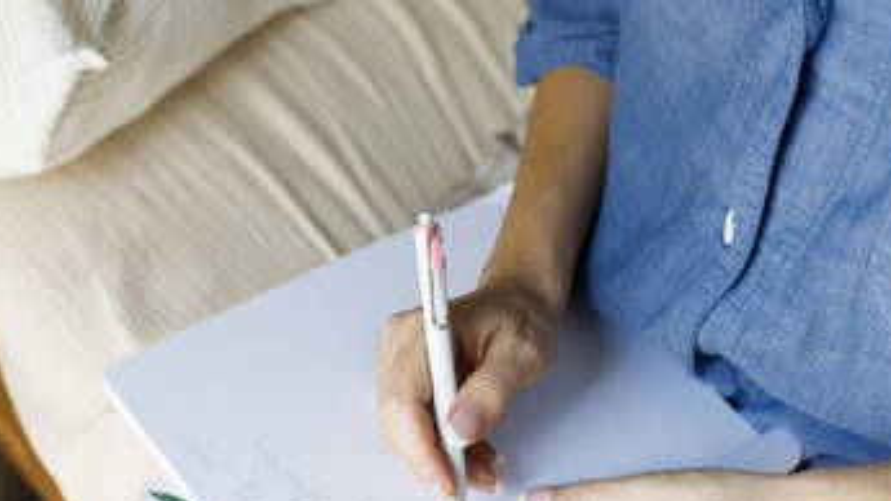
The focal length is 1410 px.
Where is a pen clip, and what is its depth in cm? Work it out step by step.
Position in the image: (437, 277)
Opposite edges: (432, 223), (442, 329)
Span in the image = sqrt((442 - 432)**2 + (329 - 223)**2) = 106 px
Real span ~ 4.1 cm
Distance = focal length * real span / span in the image = 1410 * 4.1 / 106 = 54.5 cm
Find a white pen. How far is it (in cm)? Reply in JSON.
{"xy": [440, 352], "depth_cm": 56.2}
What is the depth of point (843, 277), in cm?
58.8
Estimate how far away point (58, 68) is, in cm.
69.0
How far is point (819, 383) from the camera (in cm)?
61.3
